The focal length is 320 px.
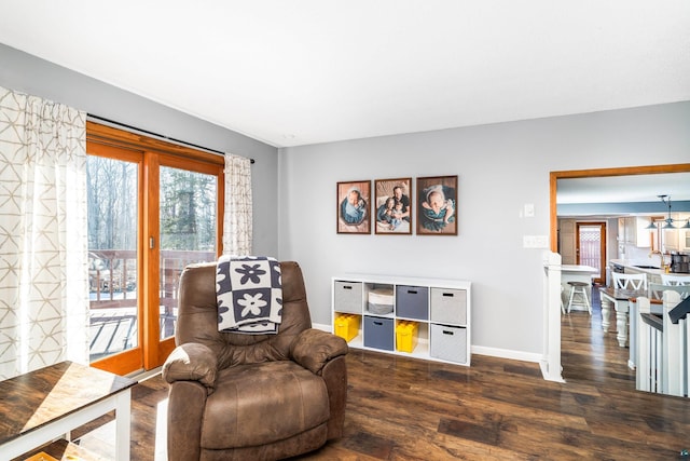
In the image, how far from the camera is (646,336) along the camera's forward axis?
297cm

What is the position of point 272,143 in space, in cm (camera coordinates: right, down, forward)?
(-94, -113, 418)

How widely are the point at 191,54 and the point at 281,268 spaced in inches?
61.3

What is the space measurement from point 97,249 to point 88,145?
2.62ft

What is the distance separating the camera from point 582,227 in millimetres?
10781

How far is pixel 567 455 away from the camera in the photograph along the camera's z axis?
187 centimetres

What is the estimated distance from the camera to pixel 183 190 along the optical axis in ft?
10.4

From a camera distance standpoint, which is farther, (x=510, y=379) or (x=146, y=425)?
(x=510, y=379)

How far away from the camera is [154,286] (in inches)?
113

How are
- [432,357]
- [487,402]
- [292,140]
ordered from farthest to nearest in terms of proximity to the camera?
[292,140], [432,357], [487,402]

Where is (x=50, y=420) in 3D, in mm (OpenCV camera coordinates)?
(-1061, 683, 1161)

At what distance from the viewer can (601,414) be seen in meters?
2.29

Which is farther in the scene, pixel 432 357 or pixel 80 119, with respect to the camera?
pixel 432 357

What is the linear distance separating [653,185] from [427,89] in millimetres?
5657

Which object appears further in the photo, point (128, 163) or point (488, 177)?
point (488, 177)

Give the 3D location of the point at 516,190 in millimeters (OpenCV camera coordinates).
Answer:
(1767, -410, 3316)

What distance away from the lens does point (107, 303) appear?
2615 mm

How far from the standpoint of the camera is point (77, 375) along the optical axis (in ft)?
4.96

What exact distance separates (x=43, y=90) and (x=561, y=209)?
420 inches

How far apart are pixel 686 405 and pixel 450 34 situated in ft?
10.2

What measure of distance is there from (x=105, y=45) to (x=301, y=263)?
2961 mm

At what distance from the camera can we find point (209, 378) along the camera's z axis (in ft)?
5.42

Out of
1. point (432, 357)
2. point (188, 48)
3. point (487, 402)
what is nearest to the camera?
point (188, 48)
